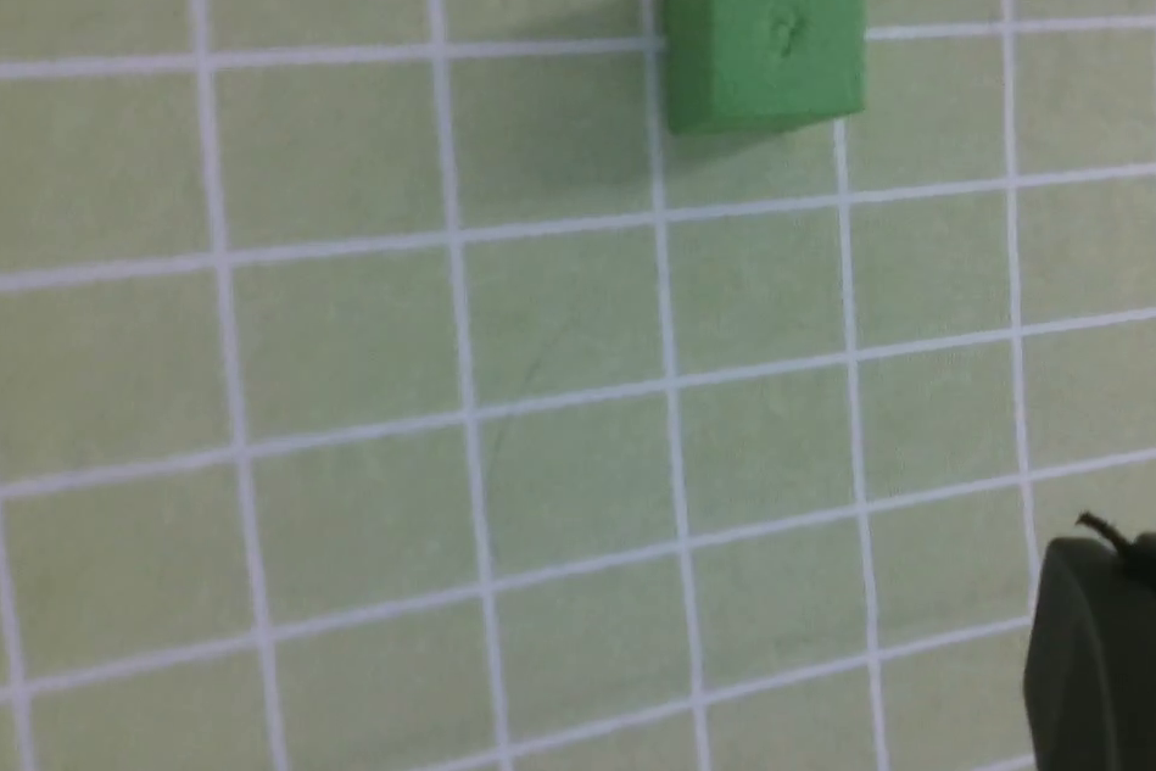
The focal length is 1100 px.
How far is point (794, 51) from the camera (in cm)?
23.7
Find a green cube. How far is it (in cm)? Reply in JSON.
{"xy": [763, 7], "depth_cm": 23.5}
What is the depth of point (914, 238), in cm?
28.6
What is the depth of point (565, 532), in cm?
26.4
